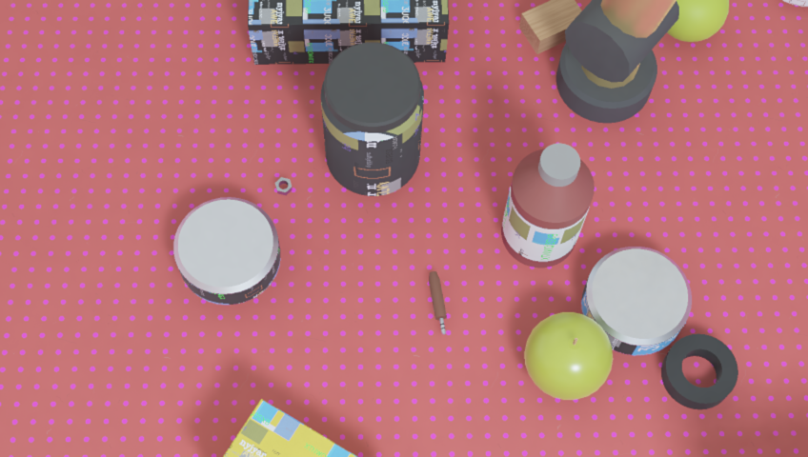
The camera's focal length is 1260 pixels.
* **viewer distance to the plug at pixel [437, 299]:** 1.034 metres
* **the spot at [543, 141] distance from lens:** 1.104 metres
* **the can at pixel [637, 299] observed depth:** 1.010 metres
